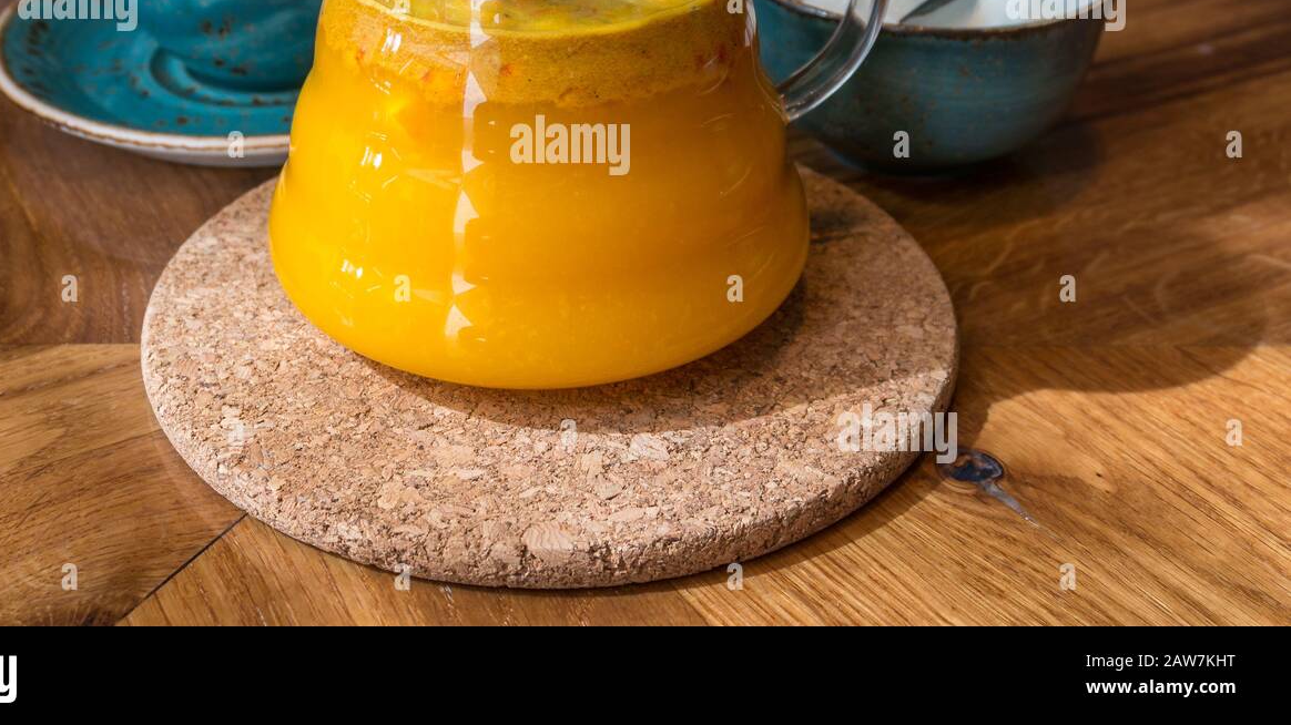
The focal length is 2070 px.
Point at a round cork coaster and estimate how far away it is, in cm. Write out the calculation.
Pixel: (547, 447)
Edge pixels: (161, 424), (945, 401)
Span in pixels = sqrt((945 - 161)**2 + (424 - 401)**2) = 784 px
Real span ~ 17.9 cm
Depth = focal length * real span / span in pixels = 2070 * 17.9 / 784 = 47.3 cm
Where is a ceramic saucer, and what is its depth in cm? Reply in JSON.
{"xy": [129, 88], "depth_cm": 62.5}
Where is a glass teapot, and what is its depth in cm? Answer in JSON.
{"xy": [547, 70], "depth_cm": 45.1}
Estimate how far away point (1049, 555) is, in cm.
45.0
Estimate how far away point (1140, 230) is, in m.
0.56
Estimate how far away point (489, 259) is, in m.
0.46
